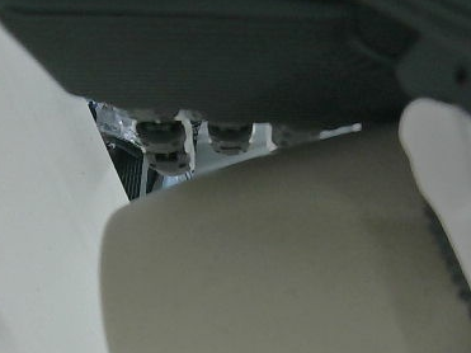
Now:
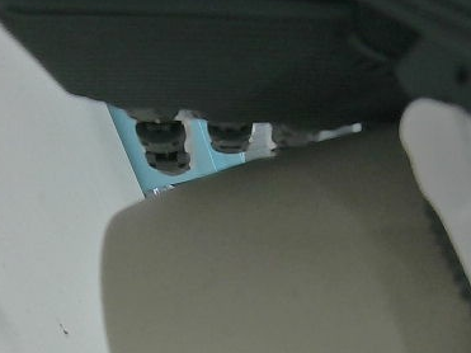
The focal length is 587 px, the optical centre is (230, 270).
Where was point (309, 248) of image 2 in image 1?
moved
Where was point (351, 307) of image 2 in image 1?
moved
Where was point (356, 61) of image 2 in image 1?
on the gripper
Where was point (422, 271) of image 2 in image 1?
moved
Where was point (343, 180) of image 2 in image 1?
moved
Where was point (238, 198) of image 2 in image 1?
moved
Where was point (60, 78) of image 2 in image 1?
on the gripper
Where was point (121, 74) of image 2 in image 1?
on the gripper
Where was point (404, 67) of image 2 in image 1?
on the gripper
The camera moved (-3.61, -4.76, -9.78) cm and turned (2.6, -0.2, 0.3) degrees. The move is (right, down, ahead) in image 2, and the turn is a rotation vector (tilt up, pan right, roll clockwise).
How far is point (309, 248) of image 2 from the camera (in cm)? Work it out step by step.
In image 1: it moved, so can't triangulate
Estimated depth ≈ 11.0 cm
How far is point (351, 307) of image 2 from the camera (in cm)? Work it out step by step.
In image 1: it moved, so can't triangulate
Estimated depth ≈ 10.6 cm
